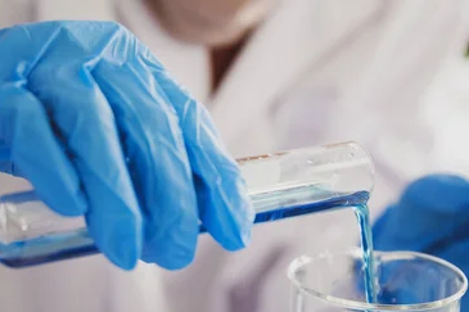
Straight-line distance, the test tube near (262, 177) to the beaker rim near (383, 258): 101 mm.
The test tube near (262, 177) has a depth from the camera of 473 mm.
As far as I can tell, the beaker rim near (383, 258) is 554 mm from the camera.
